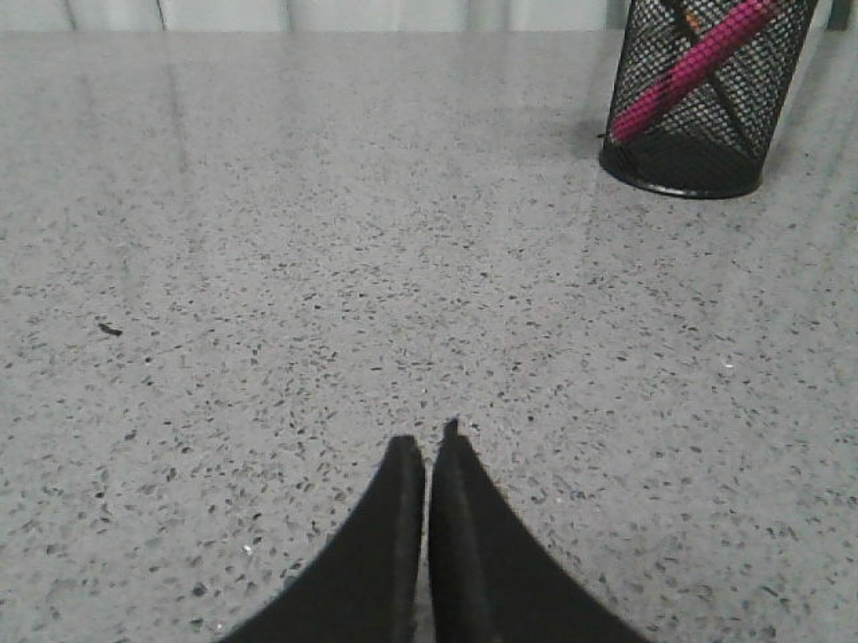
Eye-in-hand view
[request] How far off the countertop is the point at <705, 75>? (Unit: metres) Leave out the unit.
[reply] 0.058
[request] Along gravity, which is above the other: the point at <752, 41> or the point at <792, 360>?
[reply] point at <752, 41>
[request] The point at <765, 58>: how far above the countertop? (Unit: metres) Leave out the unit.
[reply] 0.066
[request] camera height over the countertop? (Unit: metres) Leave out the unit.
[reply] 0.138
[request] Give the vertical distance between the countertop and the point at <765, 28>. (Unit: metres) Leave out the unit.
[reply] 0.079
